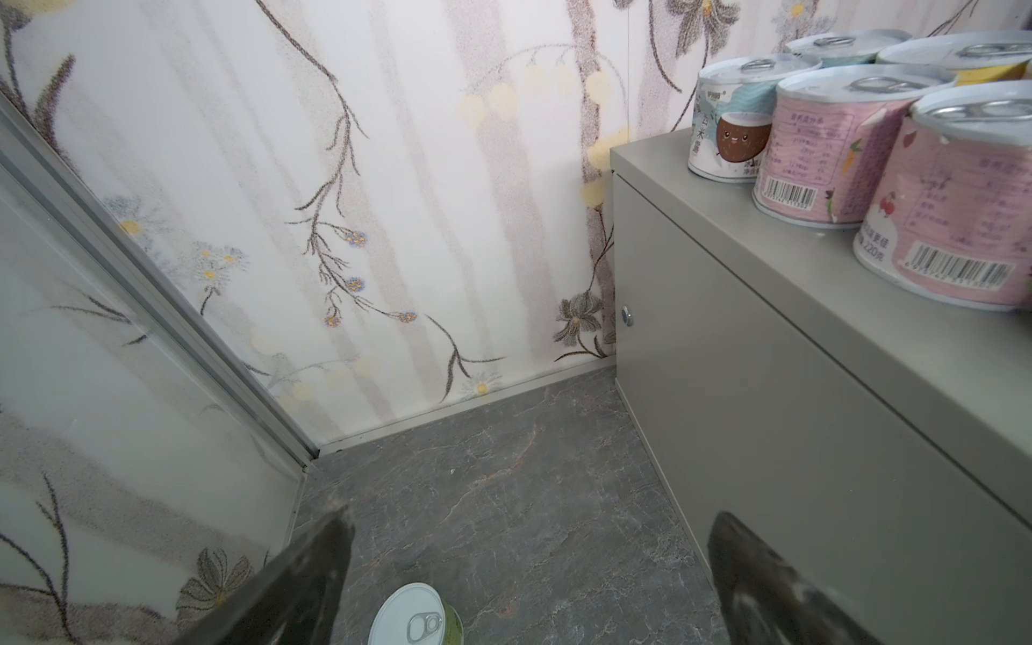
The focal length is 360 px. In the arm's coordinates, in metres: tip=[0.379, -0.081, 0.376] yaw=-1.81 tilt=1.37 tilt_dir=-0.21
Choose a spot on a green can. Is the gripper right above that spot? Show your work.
Green can: pixel (417, 616)
Going straight down, the gripper lands: below the image
Offset right in the image: about -0.155 m
Offset up in the image: about 0.067 m
Image right, in the arm's axes = (cos(yaw), sin(yaw)) = (cos(-1.81), sin(-1.81)) = (-0.237, -0.972)
Image up, in the arm's axes = (-sin(yaw), cos(yaw)) = (0.972, -0.237)
Move = offset right * image right + offset up * image up = -0.155 * (-0.237, -0.972) + 0.067 * (0.972, -0.237) = (0.102, 0.135) m
New position = tip + move = (0.379, -0.081) + (0.102, 0.135) = (0.481, 0.054) m
Distance to move = sqrt(0.102^2 + 0.135^2) = 0.169 m
Lined up (within 0.02 m)? 0.169 >= 0.02, so no
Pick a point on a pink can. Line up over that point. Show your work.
Pink can: pixel (840, 110)
Going straight down, the gripper lands: below the image
Offset right in the image: about 0.165 m
Offset up in the image: about 0.154 m
Image right, in the arm's axes = (cos(yaw), sin(yaw)) = (cos(-1.81), sin(-1.81)) = (-0.237, -0.972)
Image up, in the arm's axes = (-sin(yaw), cos(yaw)) = (0.972, -0.237)
Move = offset right * image right + offset up * image up = 0.165 * (-0.237, -0.972) + 0.154 * (0.972, -0.237) = (0.111, -0.197) m
New position = tip + move = (0.379, -0.081) + (0.111, -0.197) = (0.490, -0.278) m
Distance to move = sqrt(0.111^2 + (-0.197)^2) = 0.226 m
Lined up before moving (within 0.02 m)? 0.226 >= 0.02, so no
